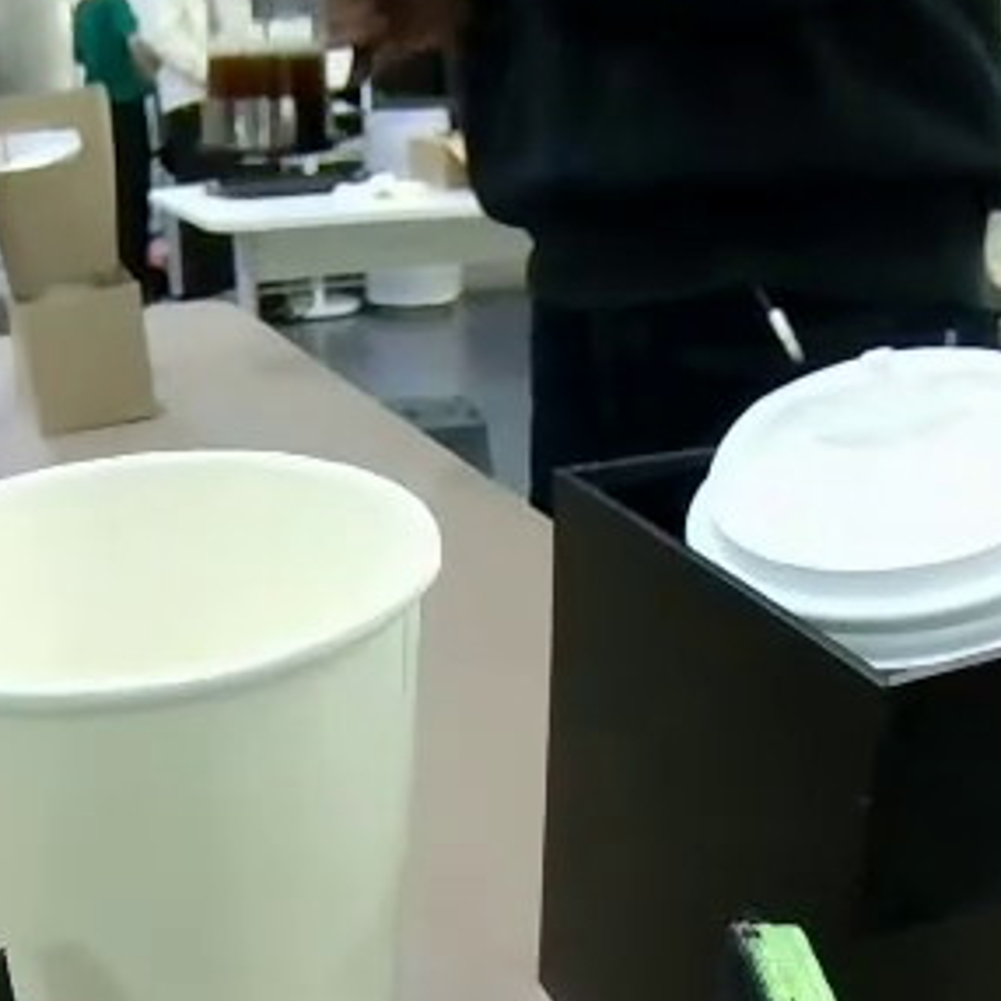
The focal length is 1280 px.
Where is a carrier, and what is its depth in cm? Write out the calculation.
Location: (57, 250)
Edges: (5, 270), (115, 251)
Span in the image = √((115 − 5)² + (270 − 251)²) = 112 px
Real span ≈ 8.0 cm
Depth = focal length × real span / span in the image = 1280 × 8.0 / 112 = 91.4 cm
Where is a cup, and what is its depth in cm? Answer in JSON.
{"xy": [152, 866], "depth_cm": 15.5}
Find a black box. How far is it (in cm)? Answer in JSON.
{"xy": [880, 827], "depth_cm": 18.3}
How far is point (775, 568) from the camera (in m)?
0.218
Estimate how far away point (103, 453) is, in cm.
78.1
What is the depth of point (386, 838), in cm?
17.9
